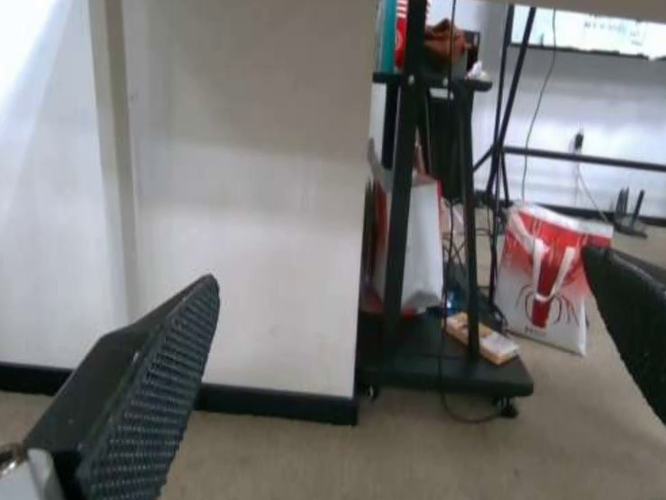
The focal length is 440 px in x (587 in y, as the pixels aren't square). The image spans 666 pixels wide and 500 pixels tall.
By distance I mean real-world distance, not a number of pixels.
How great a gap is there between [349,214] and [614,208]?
2757 millimetres

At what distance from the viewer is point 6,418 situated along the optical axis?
2.999ft

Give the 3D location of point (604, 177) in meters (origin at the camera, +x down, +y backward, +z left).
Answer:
(-0.365, -2.805, -1.816)

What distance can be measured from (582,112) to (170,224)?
9.132ft

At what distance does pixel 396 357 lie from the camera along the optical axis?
1.023m

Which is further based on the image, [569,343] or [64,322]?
[569,343]

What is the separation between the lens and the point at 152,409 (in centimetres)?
8.4

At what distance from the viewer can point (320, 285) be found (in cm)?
88.1

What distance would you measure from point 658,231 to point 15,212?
334.3 cm

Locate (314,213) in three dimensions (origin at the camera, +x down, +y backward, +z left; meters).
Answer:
(-0.053, -0.848, 0.034)

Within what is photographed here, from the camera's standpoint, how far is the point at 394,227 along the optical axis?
0.972 metres

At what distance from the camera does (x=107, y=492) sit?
7.2cm

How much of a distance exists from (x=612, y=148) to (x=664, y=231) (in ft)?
1.846

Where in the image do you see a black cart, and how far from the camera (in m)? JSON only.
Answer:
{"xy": [419, 361], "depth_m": 1.016}

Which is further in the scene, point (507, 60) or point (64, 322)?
point (507, 60)

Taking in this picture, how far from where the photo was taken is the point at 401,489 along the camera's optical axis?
809 millimetres

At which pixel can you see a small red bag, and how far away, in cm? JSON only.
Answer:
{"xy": [551, 278], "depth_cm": 124.6}

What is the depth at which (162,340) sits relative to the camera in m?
0.088

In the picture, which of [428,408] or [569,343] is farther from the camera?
[569,343]
